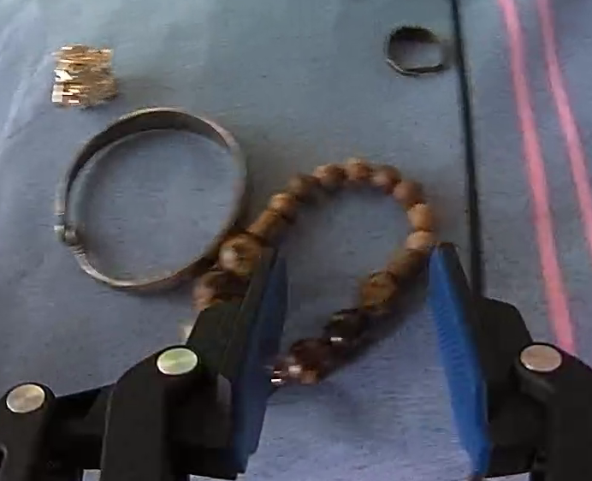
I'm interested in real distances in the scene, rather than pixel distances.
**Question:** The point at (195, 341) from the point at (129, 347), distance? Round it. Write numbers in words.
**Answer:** Five centimetres.

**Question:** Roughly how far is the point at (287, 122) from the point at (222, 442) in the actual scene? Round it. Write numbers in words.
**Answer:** Eleven centimetres.

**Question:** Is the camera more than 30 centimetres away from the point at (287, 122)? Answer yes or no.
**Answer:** No.

